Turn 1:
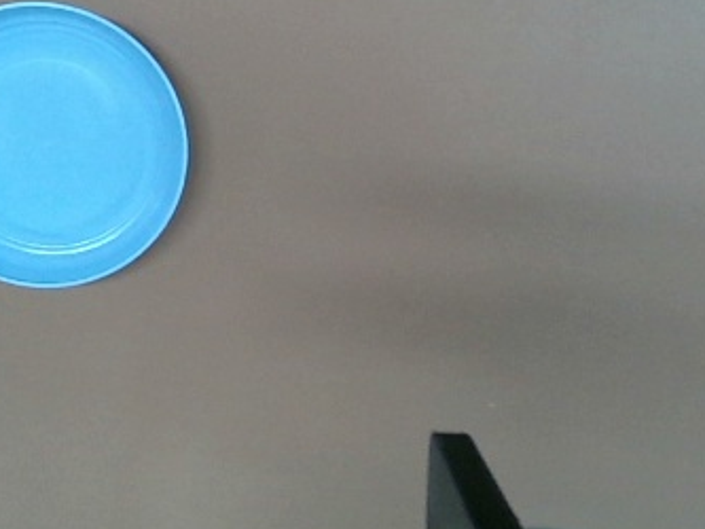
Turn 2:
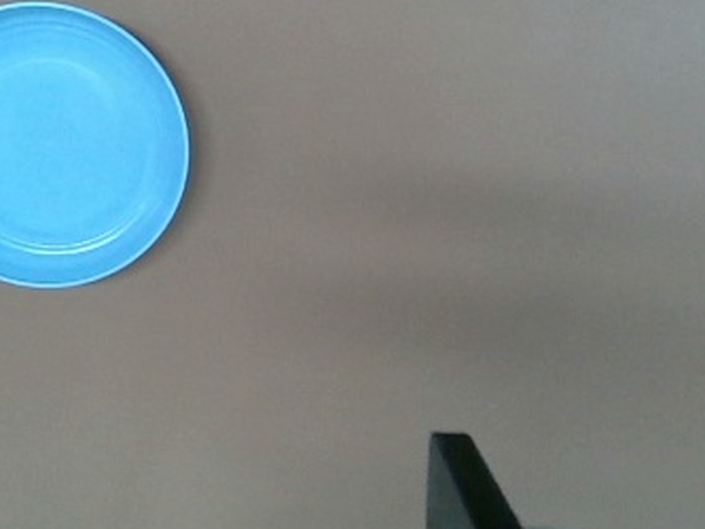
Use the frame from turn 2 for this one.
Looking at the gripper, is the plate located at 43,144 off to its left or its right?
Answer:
left
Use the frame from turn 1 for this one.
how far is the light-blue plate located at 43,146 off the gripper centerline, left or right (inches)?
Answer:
left 5.0 inches
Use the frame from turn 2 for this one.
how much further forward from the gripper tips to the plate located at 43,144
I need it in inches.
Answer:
approx. 16.0 inches
